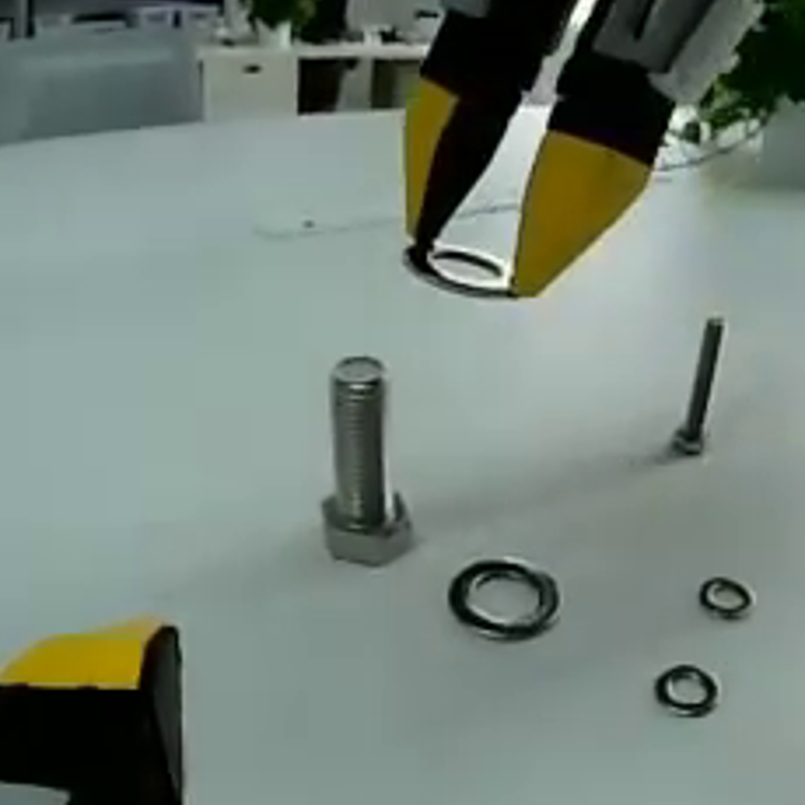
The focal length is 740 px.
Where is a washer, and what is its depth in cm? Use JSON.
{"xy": [481, 575], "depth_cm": 23.7}
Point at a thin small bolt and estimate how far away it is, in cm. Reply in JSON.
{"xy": [691, 439], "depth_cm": 31.9}
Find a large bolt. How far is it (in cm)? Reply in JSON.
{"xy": [362, 523], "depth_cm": 23.7}
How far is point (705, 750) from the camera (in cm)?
17.4
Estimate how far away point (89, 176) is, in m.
0.724
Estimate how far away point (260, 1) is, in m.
3.426
